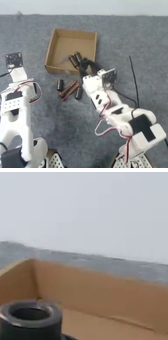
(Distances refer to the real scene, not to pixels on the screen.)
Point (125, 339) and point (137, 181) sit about 156 millimeters from each other.
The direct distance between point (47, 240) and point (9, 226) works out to 50 millimeters.
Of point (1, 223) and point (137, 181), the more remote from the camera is point (1, 223).
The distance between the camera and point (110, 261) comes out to 395 millimeters.
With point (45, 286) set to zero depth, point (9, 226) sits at 119 millimeters.
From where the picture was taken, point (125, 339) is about 276 millimeters away.
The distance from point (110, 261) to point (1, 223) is 136 millimeters.
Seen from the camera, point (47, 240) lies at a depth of 427 millimeters.
